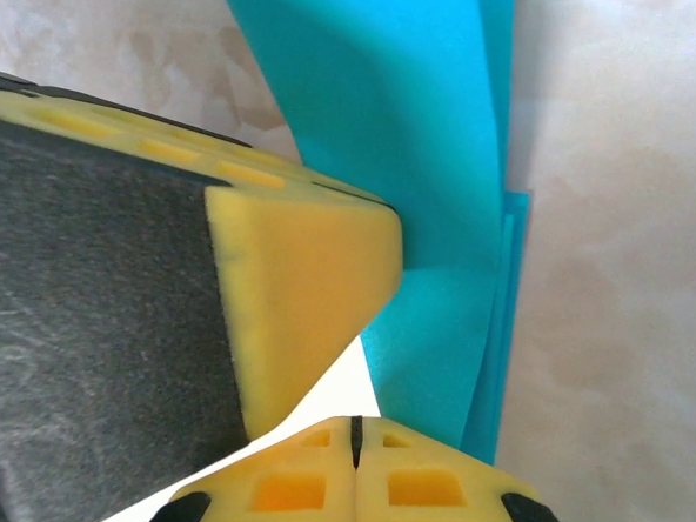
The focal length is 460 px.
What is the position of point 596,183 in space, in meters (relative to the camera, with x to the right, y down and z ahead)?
(0.037, -0.011, 0.068)

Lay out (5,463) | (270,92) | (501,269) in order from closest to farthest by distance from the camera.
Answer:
(5,463) → (501,269) → (270,92)

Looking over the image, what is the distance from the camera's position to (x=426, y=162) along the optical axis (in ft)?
0.26

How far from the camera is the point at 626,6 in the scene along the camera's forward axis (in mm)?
61

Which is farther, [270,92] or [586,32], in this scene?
[270,92]

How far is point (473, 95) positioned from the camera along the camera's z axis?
2.90 inches

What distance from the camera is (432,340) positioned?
0.284 feet

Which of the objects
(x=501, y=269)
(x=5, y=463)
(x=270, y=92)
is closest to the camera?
(x=5, y=463)

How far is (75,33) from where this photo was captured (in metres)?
0.14

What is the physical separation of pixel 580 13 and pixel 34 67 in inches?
6.77

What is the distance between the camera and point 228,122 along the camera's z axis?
11.0cm

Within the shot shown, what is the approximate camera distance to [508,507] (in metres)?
0.06

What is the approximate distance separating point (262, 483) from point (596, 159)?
70mm

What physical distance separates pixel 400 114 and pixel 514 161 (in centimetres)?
2.1

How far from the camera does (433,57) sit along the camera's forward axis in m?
0.07

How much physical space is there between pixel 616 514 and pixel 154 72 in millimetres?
142

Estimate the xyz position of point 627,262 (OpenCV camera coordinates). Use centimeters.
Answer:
(4.2, 0.0, 6.8)

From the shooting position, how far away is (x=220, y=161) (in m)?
0.06

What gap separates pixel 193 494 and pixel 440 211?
58mm

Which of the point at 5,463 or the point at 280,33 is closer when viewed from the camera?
the point at 5,463

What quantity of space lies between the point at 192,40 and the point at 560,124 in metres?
0.09

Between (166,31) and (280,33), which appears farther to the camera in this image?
(166,31)

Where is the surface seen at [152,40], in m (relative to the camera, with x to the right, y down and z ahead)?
(-0.051, -0.057, 0.120)
